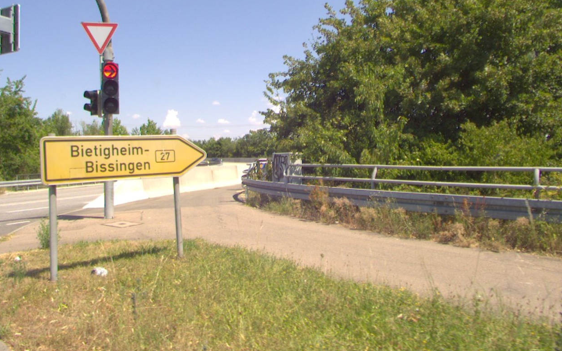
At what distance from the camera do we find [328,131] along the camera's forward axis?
33.4 feet

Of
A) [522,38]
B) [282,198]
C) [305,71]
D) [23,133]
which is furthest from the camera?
[23,133]

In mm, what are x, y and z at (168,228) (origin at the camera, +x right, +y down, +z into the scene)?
(-2139, 961, 8356)

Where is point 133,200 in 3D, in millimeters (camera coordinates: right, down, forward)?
(-4980, 796, 14763)

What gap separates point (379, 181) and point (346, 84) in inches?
144

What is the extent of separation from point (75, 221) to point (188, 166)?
5.42 metres

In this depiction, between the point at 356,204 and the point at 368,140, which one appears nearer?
the point at 356,204

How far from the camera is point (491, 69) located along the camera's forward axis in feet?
28.9

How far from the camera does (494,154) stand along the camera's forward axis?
27.7ft

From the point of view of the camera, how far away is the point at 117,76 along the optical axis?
32.4 ft

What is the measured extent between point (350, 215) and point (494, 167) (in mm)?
2835

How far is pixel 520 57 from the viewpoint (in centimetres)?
1002

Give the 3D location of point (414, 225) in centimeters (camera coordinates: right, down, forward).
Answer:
(214, 77, 733)

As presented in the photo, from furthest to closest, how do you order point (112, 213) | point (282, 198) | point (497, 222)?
point (282, 198) > point (112, 213) > point (497, 222)

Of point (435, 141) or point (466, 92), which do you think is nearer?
point (435, 141)

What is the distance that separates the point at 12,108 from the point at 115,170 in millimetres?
33546

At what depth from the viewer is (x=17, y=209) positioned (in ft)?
45.7

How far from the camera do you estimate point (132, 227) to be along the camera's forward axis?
863 cm

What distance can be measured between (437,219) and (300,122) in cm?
592

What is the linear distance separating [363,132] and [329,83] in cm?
188

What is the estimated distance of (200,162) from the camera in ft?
19.1

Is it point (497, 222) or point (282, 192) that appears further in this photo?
point (282, 192)

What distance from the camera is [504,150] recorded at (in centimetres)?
784
